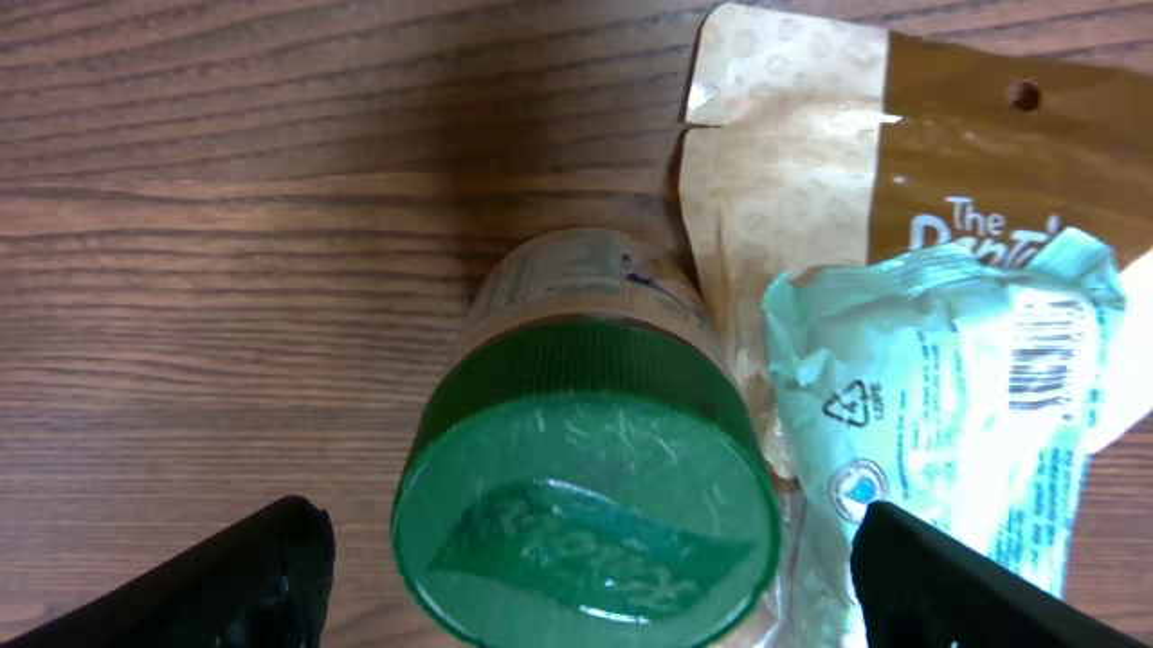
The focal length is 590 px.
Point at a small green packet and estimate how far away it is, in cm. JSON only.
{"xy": [939, 351], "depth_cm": 11.4}
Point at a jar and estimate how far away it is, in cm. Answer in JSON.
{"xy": [586, 524], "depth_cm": 9.4}
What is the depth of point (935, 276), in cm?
12.2
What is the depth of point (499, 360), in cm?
9.4
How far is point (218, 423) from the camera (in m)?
0.190
